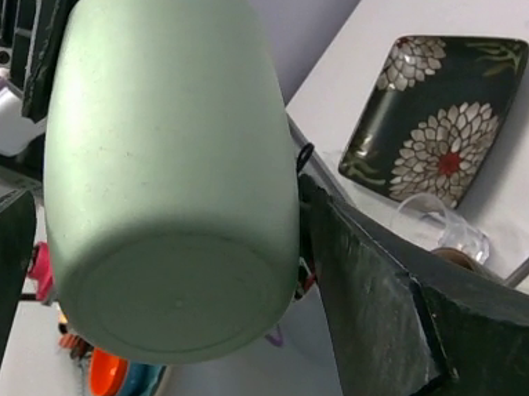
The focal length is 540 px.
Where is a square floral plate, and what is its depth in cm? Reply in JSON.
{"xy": [445, 90], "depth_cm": 60.1}
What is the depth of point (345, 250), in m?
0.113
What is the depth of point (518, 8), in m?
0.572
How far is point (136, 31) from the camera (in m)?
0.146
